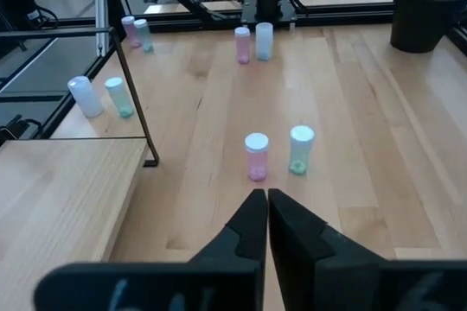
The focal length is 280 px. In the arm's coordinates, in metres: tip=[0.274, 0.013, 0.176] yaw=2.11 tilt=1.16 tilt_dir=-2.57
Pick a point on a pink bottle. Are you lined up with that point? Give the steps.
Pink bottle: at (258, 155)
Going straight down, the gripper lands: below the image
Gap right in the image ≈ 0.000 m
Gap up in the image ≈ 0.162 m
Image right, in the arm's axes = (cos(yaw), sin(yaw)) = (cos(2.11), sin(2.11)) = (-0.513, 0.858)
Image up, in the arm's axes = (-sin(yaw), cos(yaw)) = (-0.858, -0.513)
Move = gap right × image right + gap up × image up = 0.000 × (-0.513, 0.858) + 0.162 × (-0.858, -0.513) = (-0.139, -0.083) m
New position = tip + move = (0.274, 0.013) + (-0.139, -0.083) = (0.135, -0.070) m
Length of the move = √((-0.139)² + (-0.083)²) = 0.162 m
Lined up (within 0.02 m)? 0.162 ≥ 0.02, so no
